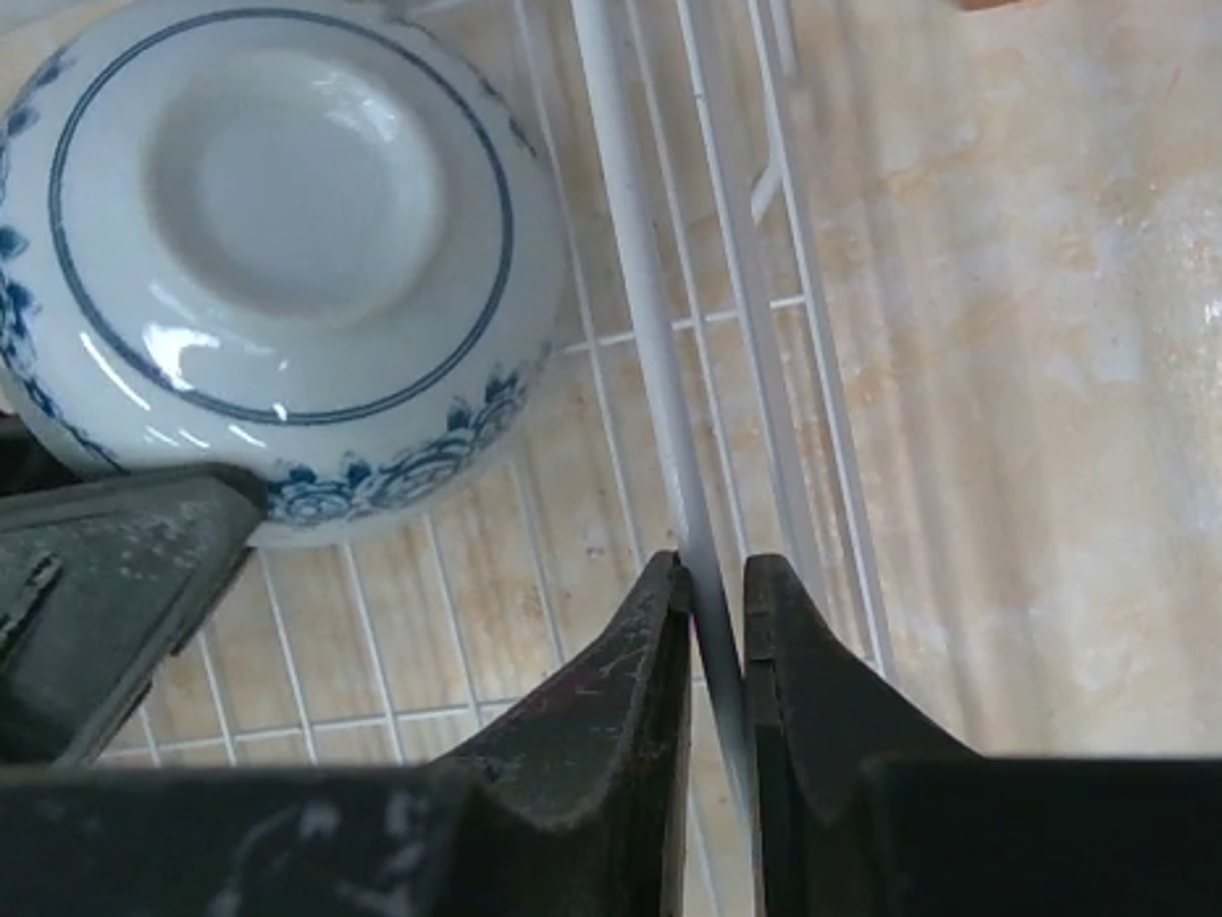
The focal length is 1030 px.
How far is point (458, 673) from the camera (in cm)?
31.6
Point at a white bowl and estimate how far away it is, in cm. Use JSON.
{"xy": [269, 250], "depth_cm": 16.7}
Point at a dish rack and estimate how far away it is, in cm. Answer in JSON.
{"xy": [335, 663], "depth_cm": 32.7}
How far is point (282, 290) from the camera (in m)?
0.167
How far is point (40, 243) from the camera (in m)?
0.162
